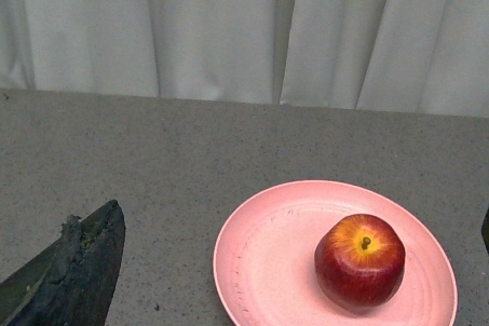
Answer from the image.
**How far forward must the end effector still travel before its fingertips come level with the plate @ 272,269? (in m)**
Close to 0.223m.

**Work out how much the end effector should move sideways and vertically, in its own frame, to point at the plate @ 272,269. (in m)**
Go 0.004m to the right and 0.259m down.

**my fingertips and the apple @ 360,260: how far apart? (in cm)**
Close to 27.9cm.

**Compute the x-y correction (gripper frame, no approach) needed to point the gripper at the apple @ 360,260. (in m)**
Shift 0.074m to the right and 0.201m down.

